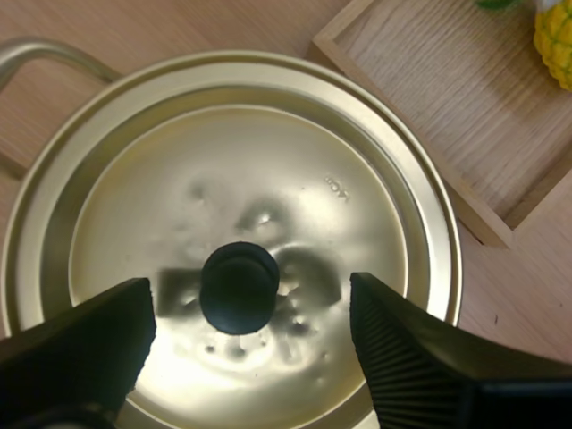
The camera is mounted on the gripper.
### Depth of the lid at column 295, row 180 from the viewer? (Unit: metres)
~0.132 meters

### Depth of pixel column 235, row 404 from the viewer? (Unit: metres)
~0.134 meters

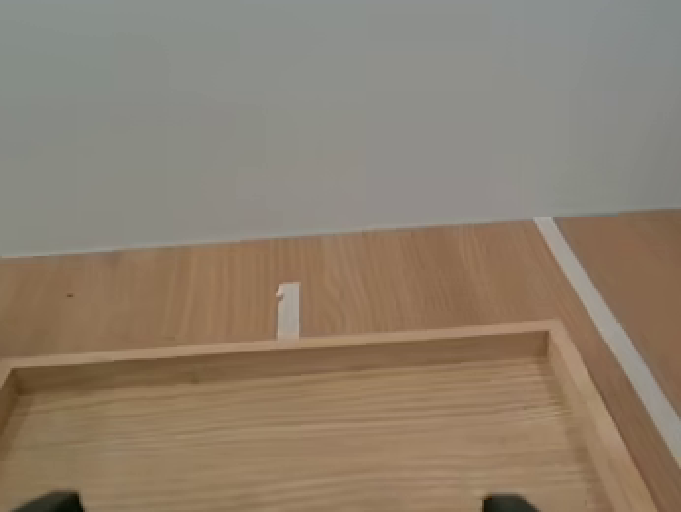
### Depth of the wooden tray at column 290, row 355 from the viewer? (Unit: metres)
~0.345 meters

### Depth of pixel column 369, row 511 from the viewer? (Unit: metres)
~0.275 meters

